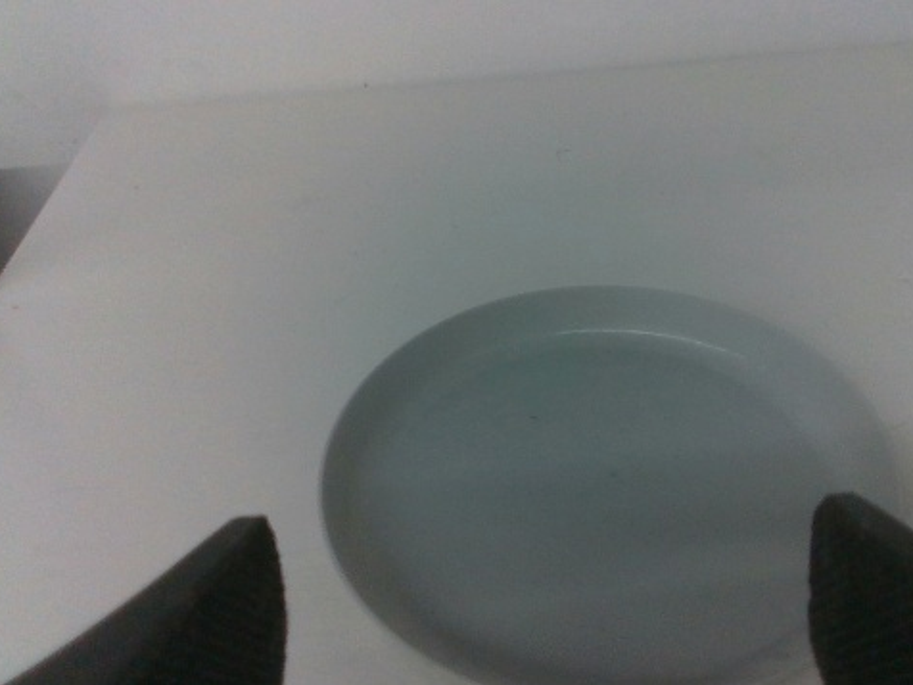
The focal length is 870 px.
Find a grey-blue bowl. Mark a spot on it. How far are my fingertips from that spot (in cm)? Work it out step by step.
Where the fingertips would meet: at (553, 572), depth ≈ 11.9 cm
Grey-blue bowl: at (584, 461), depth ≈ 31.3 cm
Forward = object depth - fingertip depth = 31.3 - 11.9 = 19.4 cm
Right of the fingertips ≈ 1.7 cm
Down from the fingertips ≈ 1.1 cm
Straight-line distance = sqrt(forward^2 + right^2 + down^2) = sqrt(19.4^2 + 1.7^2 + 1.1^2) = 19.5 cm
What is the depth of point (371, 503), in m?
0.300
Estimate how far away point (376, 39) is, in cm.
58.0
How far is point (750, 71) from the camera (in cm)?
60.1
